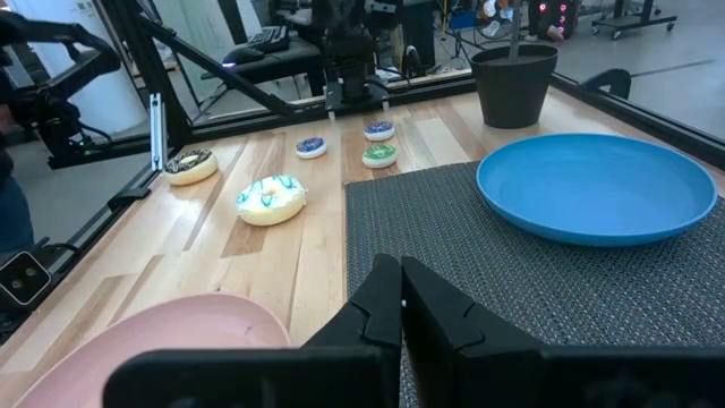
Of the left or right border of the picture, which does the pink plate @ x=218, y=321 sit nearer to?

left

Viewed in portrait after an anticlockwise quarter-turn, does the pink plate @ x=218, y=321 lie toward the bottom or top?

bottom

